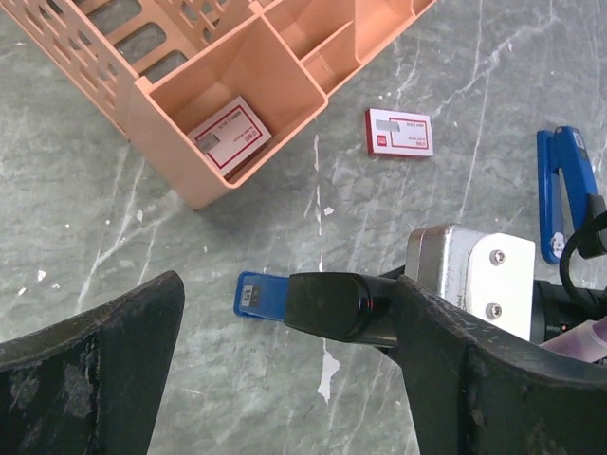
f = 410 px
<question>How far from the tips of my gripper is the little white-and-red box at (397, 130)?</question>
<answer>The separation between the fingertips and the little white-and-red box at (397, 130) measures 10.0 inches.</answer>
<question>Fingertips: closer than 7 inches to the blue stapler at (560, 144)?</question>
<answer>No.</answer>
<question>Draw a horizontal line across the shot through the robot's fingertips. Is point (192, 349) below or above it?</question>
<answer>In the shot, point (192, 349) is below the robot's fingertips.</answer>
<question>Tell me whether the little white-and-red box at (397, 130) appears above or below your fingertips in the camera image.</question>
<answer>The little white-and-red box at (397, 130) appears above the fingertips in the camera image.</answer>
